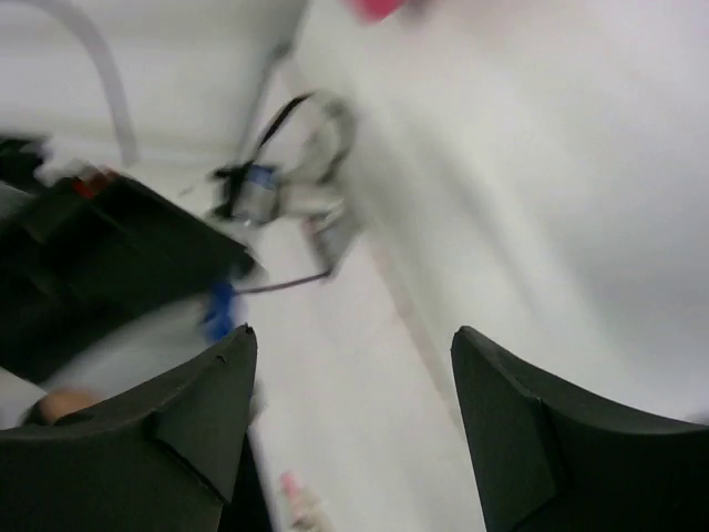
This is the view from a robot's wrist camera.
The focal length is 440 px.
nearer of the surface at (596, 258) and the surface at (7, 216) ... the surface at (7, 216)
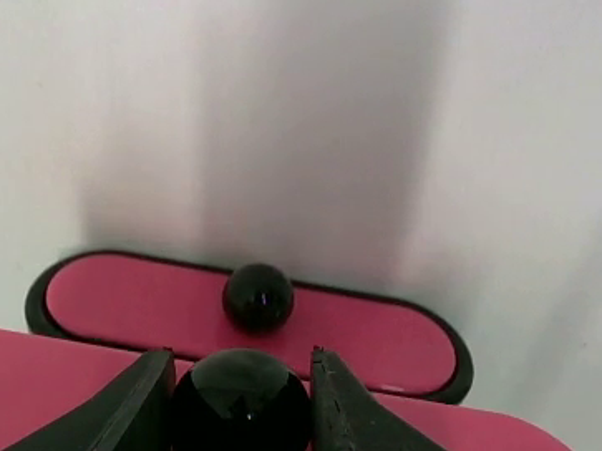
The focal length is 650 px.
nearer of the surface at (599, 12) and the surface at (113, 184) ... the surface at (599, 12)
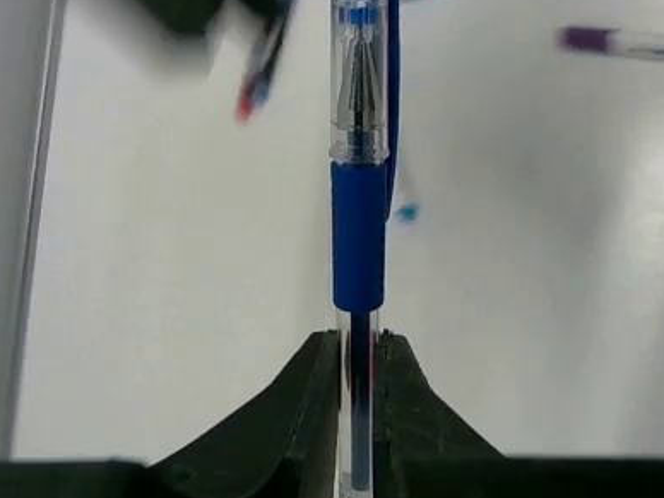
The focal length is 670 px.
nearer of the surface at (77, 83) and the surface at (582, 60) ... the surface at (582, 60)
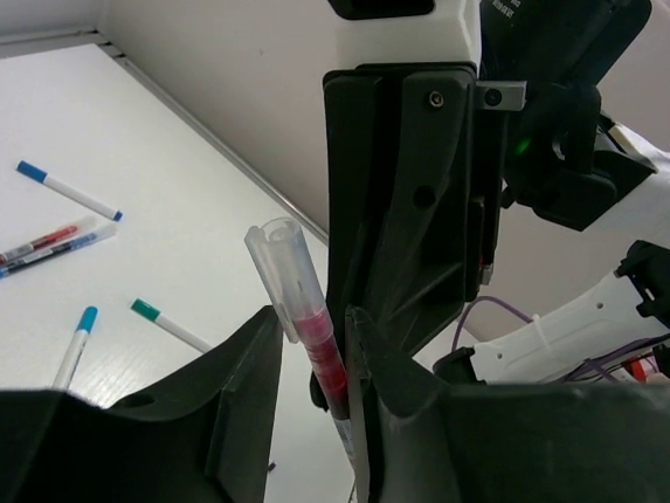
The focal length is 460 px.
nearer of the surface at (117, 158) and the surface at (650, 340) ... the surface at (650, 340)
